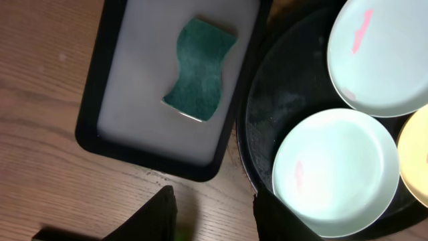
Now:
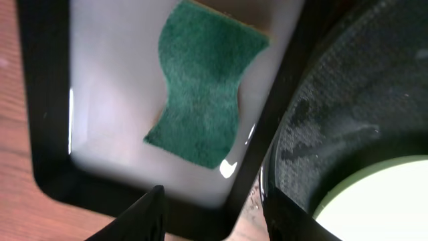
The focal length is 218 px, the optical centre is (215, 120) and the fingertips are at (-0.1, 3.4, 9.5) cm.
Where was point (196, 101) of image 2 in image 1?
[197, 72]
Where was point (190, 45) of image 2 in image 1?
[196, 41]
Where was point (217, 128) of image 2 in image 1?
[209, 91]
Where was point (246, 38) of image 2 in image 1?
[225, 38]
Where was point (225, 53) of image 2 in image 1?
[214, 46]
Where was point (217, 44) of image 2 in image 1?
[210, 40]
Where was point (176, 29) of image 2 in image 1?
[188, 32]
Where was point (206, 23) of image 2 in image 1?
[205, 29]
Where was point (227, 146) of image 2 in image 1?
[215, 104]
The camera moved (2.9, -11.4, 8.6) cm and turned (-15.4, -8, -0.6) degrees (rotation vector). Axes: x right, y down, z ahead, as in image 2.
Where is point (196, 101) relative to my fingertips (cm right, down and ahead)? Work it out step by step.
Same point in image 1: (197, 72)
Lens distortion: small
Without the rotation = (197, 72) rotated by (15.4, 8, 0.6) degrees = (228, 5)
Disparity in y = 5 - 101 = -96 px
Pixels from centre = 5 - 120 = -115 px
Depth = (focal length · move down - pixels from centre · move ahead) / disparity = (218 · (-11.4) - (-115) · 8.6) / (-96) = (-2485.2 - (-989)) / (-96) = -1496.2 / (-96) = 15.6 cm
Right of the camera = (x - centre x) · depth / focal length = (196 - 215) · 15.6 / 218 = -1.4 cm
Down from the camera = (y - centre y) · depth / focal length = (101 - 120) · 15.6 / 218 = -1.4 cm
From the fingertips = (right, down, depth) - fingertips = (-1.4, -1.4, 15.6) - (-0.1, 3.4, 9.5) = (-1.3, -4.8, 6.1) cm
Between the fingers? no
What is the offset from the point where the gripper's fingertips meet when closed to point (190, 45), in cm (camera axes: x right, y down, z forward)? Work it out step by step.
Same point in image 1: (196, 41)
Lens distortion: small
Without the rotation = (196, 41) rotated by (15.4, 8, 0.6) degrees = (227, -34)
Disparity in y = -34 - 45 = -79 px
Pixels from centre = -34 - 120 = -154 px
Depth = (focal length · move down - pixels from centre · move ahead) / disparity = (218 · (-11.4) - (-154) · 8.6) / (-79) = (-2485.2 - (-1324.4)) / (-79) = -1160.8 / (-79) = 14.7 cm
Right of the camera = (x - centre x) · depth / focal length = (190 - 215) · 14.7 / 218 = -1.7 cm
Down from the camera = (y - centre y) · depth / focal length = (45 - 120) · 14.7 / 218 = -5.1 cm
From the fingertips = (right, down, depth) - fingertips = (-1.7, -5.1, 14.7) - (-0.1, 3.4, 9.5) = (-1.6, -8.5, 5.2) cm
Between the fingers? no
